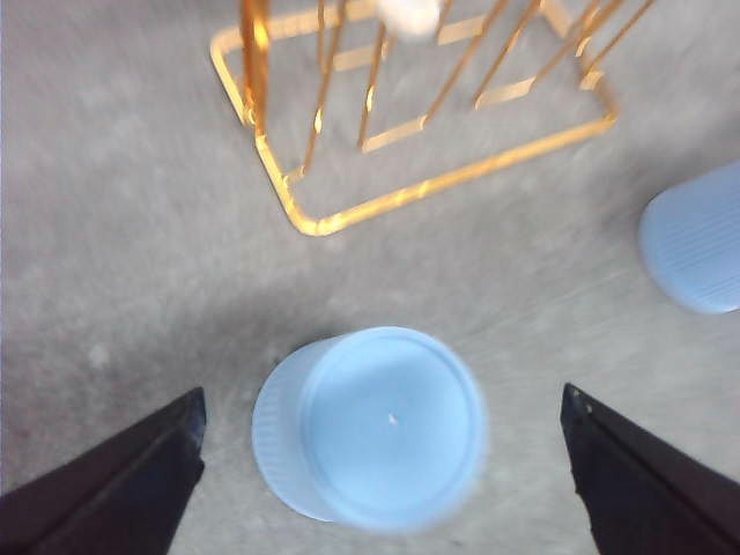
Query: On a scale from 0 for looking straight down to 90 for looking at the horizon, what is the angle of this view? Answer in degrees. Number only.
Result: 20
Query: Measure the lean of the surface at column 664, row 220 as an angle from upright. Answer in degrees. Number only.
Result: 11
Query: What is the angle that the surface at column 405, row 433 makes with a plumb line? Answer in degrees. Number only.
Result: 88
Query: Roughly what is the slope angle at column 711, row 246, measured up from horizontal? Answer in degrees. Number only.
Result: 83
